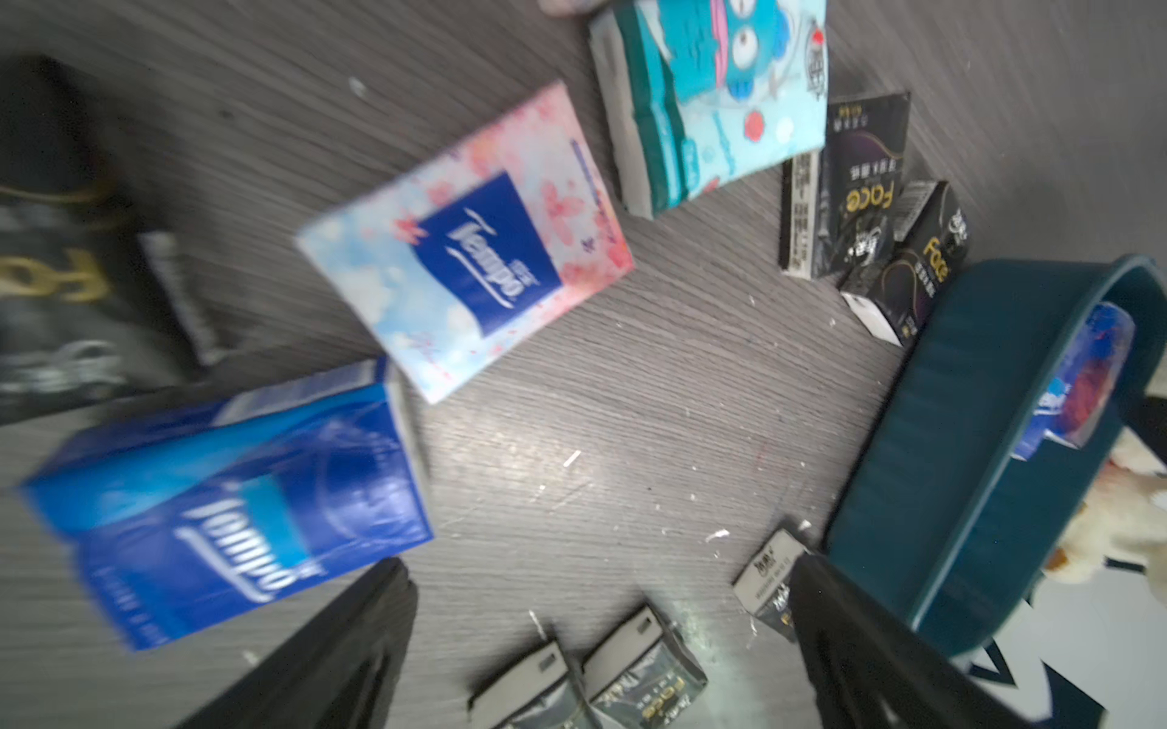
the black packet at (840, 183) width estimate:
4.8 cm
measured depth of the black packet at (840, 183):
16.0 cm
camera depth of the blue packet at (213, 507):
9.8 cm
